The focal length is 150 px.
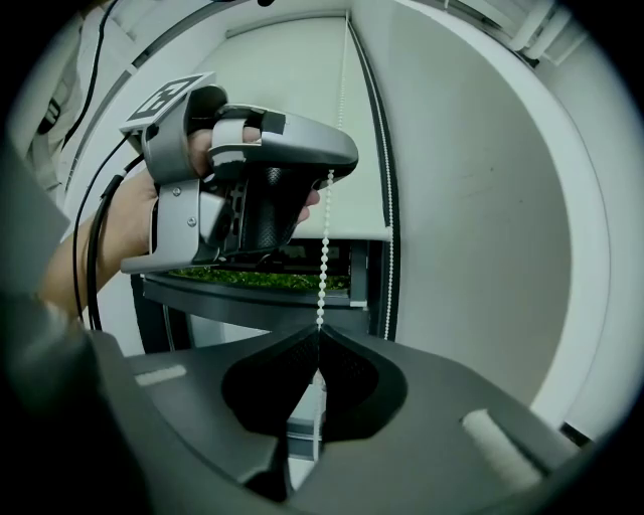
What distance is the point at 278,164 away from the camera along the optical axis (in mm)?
109

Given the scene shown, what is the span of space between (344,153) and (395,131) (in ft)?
0.79

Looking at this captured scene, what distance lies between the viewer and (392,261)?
0.25m

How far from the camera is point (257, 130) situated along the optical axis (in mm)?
96

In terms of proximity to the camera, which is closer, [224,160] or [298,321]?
[224,160]

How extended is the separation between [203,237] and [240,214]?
4.3 cm

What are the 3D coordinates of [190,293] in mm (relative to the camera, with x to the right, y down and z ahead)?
(-338, 99, 308)

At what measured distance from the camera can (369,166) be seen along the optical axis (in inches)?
9.52

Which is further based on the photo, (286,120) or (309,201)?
(309,201)

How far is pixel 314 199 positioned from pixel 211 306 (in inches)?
13.83

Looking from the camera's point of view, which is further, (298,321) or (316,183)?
(298,321)

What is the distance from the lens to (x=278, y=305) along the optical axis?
0.29 m

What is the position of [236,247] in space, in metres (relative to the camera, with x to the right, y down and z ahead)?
(-0.078, -0.006, 0.126)

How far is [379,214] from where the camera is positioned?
23.9 centimetres

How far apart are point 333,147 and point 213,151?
95mm

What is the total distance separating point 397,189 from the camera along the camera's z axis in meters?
0.26

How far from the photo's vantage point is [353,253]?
0.29 m

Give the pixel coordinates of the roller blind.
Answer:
(296, 60)
